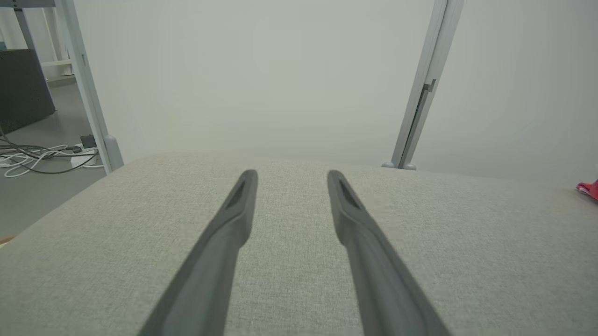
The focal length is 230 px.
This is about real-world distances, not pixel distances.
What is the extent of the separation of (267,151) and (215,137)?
184mm

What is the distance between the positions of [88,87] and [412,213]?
1037 millimetres

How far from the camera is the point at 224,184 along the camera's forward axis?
356 millimetres

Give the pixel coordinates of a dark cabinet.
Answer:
(23, 88)

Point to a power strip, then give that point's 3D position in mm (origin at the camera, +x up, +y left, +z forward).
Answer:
(81,161), at (-9, 1099, 1113)

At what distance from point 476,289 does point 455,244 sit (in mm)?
57

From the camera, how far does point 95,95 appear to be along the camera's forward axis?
76.4 centimetres

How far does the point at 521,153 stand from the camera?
2.305 feet

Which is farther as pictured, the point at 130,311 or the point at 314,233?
the point at 314,233

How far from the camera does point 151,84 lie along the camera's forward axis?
720 mm

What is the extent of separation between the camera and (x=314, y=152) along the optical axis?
0.767 meters

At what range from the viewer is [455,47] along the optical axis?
1.948 ft

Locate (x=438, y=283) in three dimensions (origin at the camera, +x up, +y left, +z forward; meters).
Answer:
(-0.119, -0.133, 0.217)

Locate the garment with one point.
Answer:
(589, 188)

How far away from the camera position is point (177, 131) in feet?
2.577

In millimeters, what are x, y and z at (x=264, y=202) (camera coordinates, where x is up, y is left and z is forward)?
(-59, 49, 316)

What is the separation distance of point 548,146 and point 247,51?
952 millimetres

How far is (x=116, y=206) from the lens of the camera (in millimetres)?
301

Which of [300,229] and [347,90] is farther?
[347,90]

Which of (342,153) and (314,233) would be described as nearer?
(314,233)
